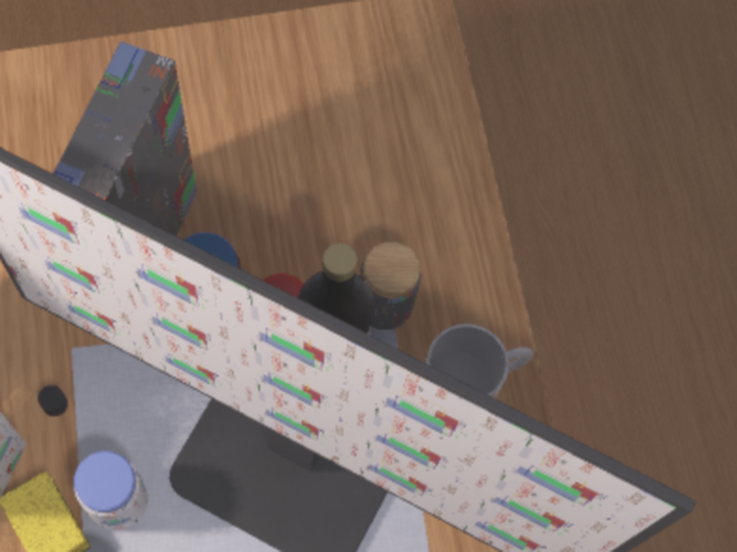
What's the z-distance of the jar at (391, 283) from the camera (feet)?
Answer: About 4.3 feet from the camera.
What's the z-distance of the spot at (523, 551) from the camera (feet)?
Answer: About 3.7 feet from the camera.
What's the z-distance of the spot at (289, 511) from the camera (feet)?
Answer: About 4.3 feet from the camera.
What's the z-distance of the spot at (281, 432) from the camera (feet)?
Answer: About 3.9 feet from the camera.
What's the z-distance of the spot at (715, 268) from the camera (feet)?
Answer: About 7.0 feet from the camera.
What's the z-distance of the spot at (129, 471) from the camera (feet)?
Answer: About 4.0 feet from the camera.
